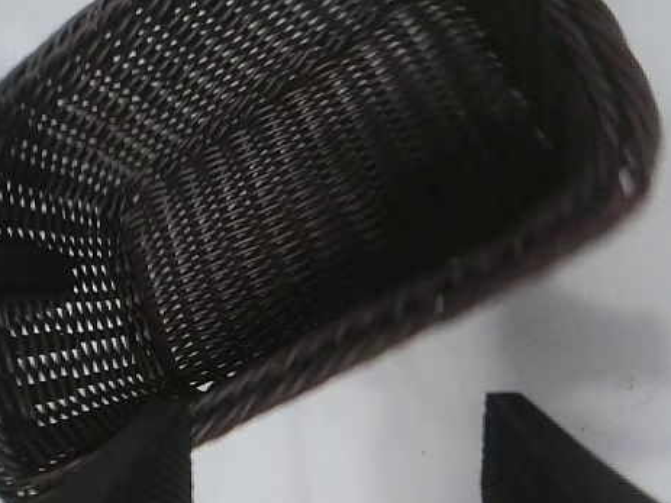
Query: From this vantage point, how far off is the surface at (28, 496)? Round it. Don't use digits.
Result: Thirteen inches
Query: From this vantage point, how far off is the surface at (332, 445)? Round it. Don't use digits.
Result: Fourteen inches
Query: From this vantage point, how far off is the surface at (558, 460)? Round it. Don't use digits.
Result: Four inches
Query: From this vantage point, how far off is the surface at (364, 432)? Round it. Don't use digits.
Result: Fourteen inches
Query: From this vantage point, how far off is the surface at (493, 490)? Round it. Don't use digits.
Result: Five inches
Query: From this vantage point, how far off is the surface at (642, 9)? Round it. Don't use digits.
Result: Fourteen inches
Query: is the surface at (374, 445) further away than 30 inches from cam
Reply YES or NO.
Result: NO
